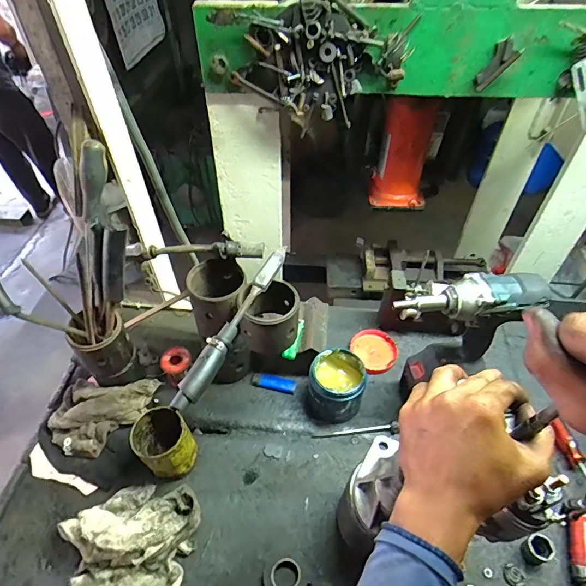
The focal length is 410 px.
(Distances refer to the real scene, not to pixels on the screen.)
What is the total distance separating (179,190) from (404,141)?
5.600ft

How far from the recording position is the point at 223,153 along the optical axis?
0.78 m

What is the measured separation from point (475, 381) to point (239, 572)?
0.45 m

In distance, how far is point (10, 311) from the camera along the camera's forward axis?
1.742 ft

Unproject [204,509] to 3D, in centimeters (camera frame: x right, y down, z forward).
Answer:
(-13.7, 33.4, 62.5)

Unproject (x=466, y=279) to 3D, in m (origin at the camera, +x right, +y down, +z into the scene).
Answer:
(0.227, -0.018, 0.532)

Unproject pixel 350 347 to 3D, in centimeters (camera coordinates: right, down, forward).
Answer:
(11.4, 10.9, 81.0)

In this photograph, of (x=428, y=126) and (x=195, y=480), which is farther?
(x=428, y=126)

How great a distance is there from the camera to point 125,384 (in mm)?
710

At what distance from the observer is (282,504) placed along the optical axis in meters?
0.63

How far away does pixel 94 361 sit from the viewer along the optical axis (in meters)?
0.61

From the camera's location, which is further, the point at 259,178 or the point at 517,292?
the point at 259,178

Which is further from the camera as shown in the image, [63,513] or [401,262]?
[401,262]

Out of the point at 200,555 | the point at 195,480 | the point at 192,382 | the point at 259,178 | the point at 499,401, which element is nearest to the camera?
the point at 499,401

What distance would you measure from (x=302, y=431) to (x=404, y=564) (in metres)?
0.43

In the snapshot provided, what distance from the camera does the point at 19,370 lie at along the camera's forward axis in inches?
72.62

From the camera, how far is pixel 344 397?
637mm

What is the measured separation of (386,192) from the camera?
96.1cm

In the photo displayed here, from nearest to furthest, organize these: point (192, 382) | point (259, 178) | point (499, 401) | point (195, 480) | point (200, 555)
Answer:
point (499, 401)
point (192, 382)
point (200, 555)
point (195, 480)
point (259, 178)

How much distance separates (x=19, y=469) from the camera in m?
0.65

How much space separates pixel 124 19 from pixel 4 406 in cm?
200.5

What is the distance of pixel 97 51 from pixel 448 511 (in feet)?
2.00

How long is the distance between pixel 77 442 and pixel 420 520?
0.58m
